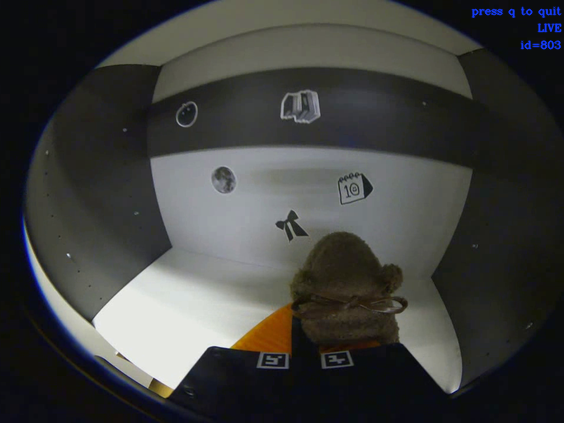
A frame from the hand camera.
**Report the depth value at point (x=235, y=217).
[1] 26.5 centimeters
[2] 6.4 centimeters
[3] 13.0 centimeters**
[1]

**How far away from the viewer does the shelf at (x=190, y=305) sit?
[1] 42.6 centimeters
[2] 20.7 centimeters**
[2]

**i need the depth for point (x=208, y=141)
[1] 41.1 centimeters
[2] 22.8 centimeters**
[2]

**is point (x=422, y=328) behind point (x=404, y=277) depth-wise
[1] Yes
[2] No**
[2]

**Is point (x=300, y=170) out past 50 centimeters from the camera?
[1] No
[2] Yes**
[1]

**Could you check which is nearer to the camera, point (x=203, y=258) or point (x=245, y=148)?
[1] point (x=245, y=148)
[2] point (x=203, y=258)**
[1]

